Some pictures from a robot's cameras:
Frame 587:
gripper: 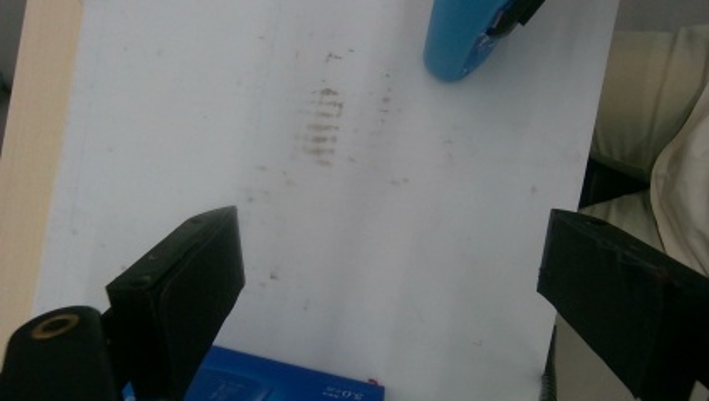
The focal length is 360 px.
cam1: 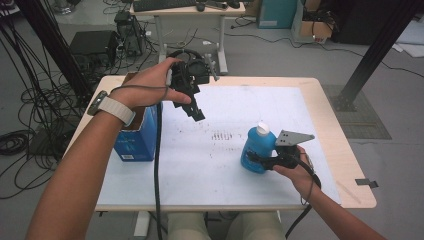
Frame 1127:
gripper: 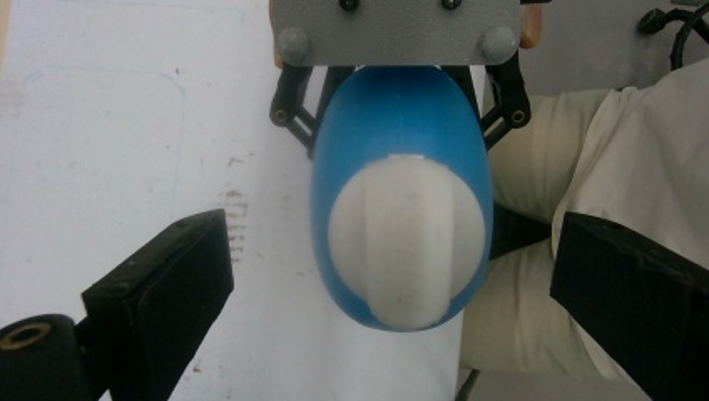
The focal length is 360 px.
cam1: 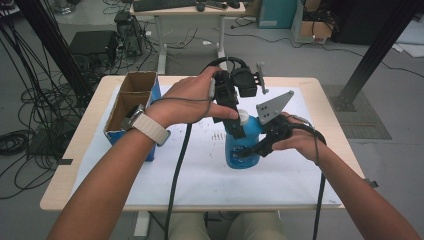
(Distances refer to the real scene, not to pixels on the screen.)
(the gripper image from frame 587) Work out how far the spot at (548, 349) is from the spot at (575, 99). 224 mm.
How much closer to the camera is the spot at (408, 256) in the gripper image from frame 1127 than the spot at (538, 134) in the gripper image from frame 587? 247 mm.
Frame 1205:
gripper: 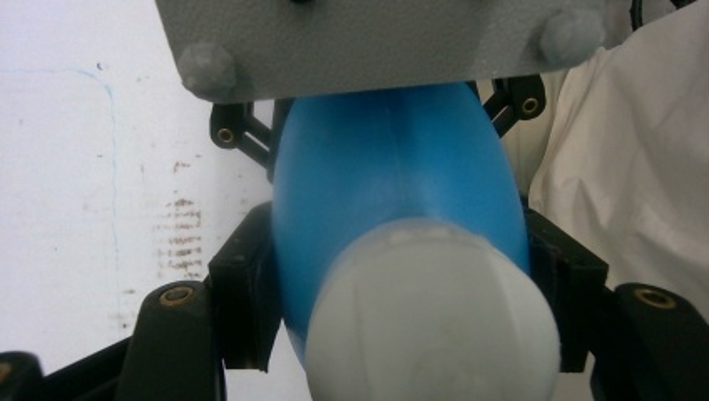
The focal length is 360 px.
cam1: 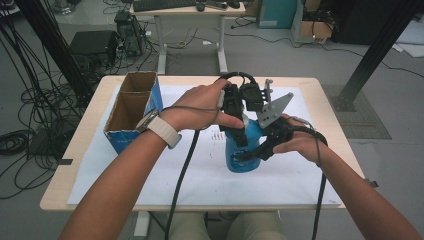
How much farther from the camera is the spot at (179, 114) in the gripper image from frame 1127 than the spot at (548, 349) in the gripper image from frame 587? 50 mm.
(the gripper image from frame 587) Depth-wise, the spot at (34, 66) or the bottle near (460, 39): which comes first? The bottle near (460, 39).
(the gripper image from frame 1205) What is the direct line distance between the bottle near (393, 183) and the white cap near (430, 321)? 28 mm.
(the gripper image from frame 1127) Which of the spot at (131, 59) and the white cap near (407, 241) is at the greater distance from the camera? The spot at (131, 59).
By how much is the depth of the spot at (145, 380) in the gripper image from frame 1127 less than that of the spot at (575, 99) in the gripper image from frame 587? 254 mm.
